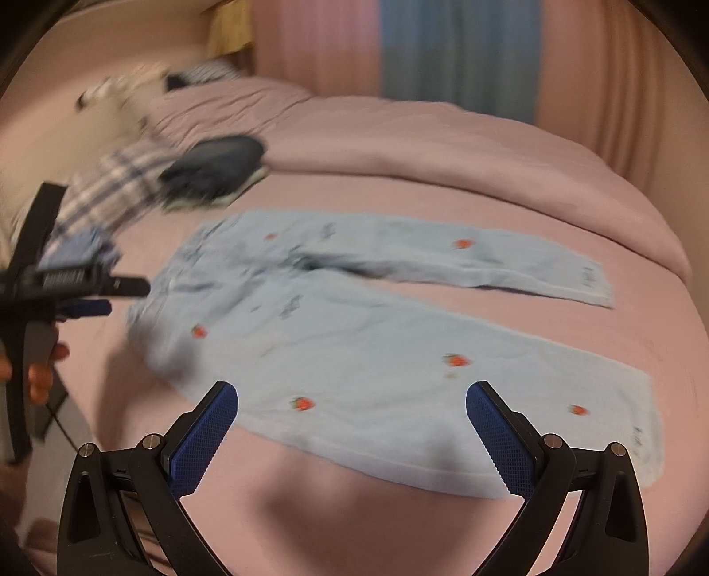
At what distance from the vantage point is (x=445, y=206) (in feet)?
1.520

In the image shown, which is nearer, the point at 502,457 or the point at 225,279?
the point at 502,457

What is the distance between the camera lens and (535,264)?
0.326 meters

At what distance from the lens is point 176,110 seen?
2.092ft

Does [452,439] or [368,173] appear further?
[368,173]

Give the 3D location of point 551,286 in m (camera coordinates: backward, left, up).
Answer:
(-0.302, -0.266, 0.018)

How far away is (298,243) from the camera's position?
0.364 metres

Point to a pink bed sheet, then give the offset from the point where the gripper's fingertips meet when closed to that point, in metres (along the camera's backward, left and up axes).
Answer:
(333,522), offset (-0.020, 0.016, -0.124)

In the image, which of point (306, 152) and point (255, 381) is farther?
point (306, 152)

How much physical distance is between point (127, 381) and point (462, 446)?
35.6 cm

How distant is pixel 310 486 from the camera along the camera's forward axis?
6.73 inches

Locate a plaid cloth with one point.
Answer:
(110, 185)

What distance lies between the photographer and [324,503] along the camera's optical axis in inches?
6.34

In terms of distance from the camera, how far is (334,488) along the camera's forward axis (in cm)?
16.9

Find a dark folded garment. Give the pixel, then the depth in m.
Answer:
(216,171), 0.478 m

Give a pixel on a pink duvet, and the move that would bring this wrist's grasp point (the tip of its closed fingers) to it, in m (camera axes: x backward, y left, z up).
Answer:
(442, 142), offset (-0.378, -0.191, 0.377)

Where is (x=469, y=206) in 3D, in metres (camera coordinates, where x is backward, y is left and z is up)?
(-0.461, -0.215, 0.173)

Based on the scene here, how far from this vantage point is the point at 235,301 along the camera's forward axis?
318mm

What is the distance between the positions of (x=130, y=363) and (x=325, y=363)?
25.3 centimetres

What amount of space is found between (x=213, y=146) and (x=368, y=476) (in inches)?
28.02

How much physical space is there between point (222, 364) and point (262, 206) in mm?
367
